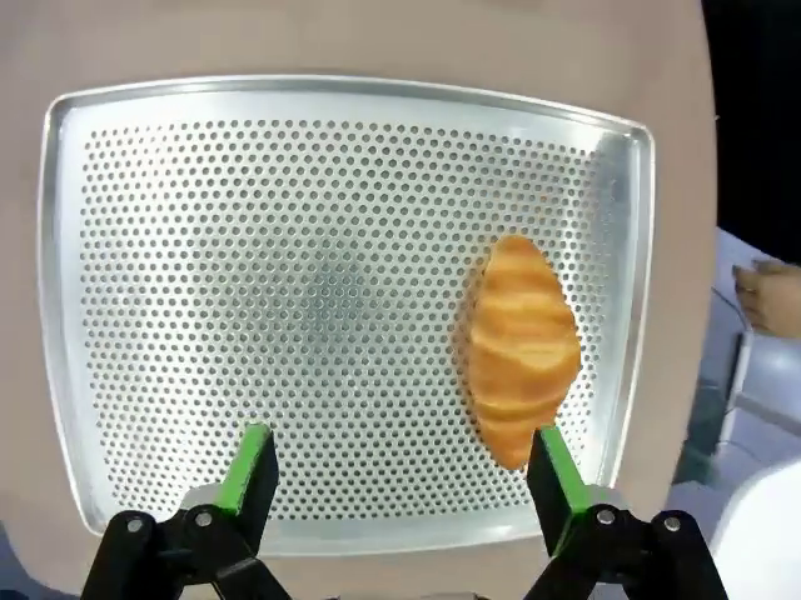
- How wide is the bread located at [523, 359] from the gripper's point of view, in cm?
- 6.4 centimeters
- Can you estimate how far the bread located at [523, 359] is from the perforated metal tray located at [265, 244], in cm?
- 15.8 centimeters
